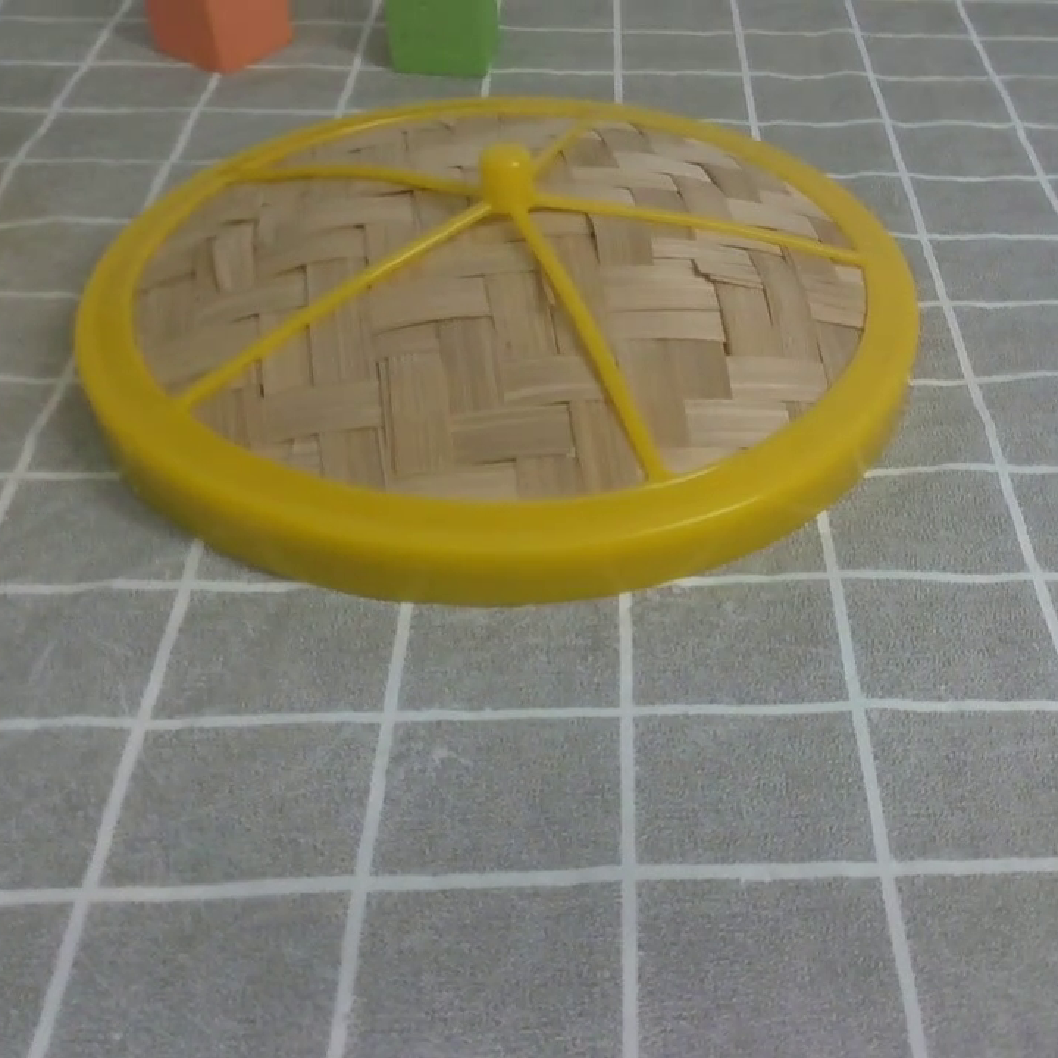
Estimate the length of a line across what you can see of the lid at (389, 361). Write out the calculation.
Real span ≈ 21.2 cm
Edges: (86, 389), (918, 313)
Apparent span = √((918 - 86)² + (389 - 313)²) = 835 px
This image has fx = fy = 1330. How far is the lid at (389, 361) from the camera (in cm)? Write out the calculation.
Distance = focal length · real span / apparent span = 1330 · 21.2 / 835 = 33.8 cm
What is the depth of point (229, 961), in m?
0.237
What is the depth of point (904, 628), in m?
0.302
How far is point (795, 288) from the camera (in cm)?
35.7
